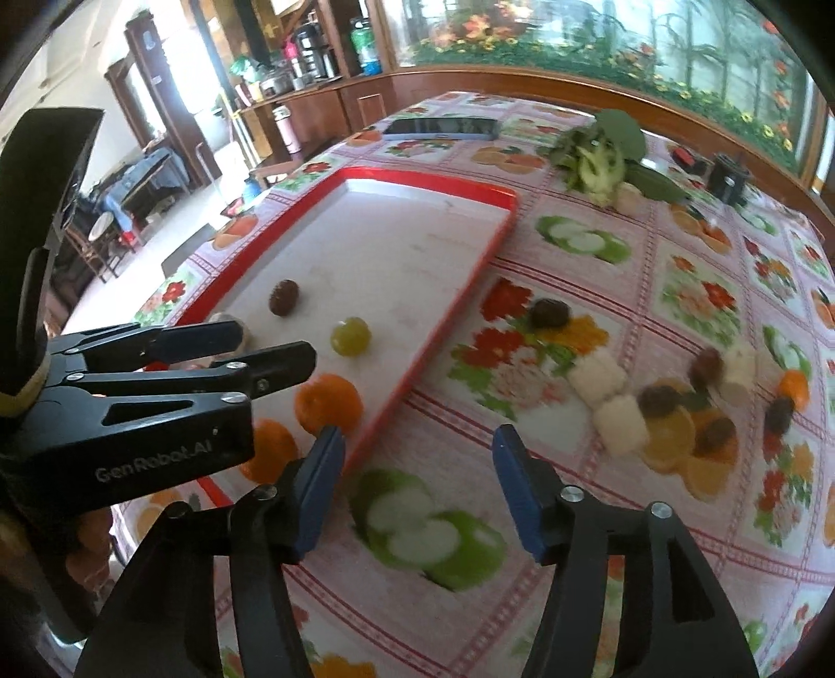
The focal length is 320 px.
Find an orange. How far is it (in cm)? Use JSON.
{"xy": [329, 399], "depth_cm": 15.5}
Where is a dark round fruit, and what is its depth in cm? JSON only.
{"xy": [285, 292], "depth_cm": 22.3}
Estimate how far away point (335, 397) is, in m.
0.156
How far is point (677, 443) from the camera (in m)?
0.135
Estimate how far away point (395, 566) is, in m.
0.133
